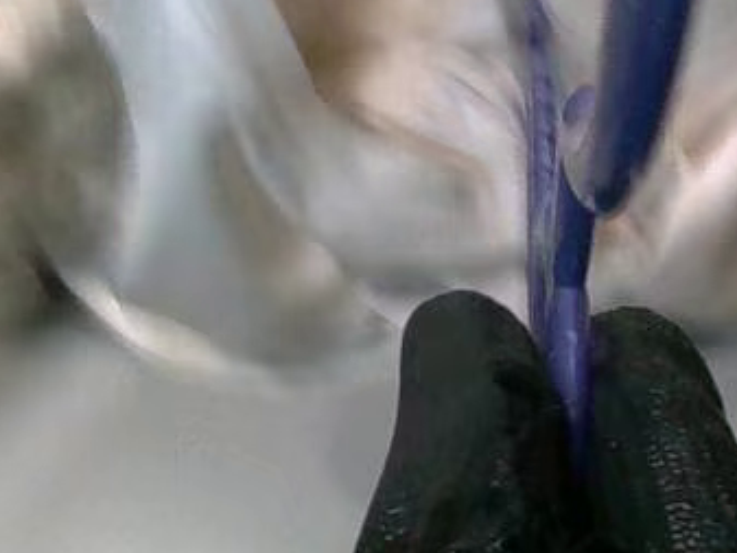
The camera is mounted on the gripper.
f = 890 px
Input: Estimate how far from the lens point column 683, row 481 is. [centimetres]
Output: That's 6.2 cm.
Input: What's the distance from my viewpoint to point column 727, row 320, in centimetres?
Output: I'd say 26.1 cm.
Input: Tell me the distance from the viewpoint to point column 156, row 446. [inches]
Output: About 13.0 in.
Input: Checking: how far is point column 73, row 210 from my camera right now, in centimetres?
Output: Estimated at 38.6 cm.
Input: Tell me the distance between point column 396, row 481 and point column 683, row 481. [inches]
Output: About 0.9 in.
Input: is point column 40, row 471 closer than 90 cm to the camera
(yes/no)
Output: yes
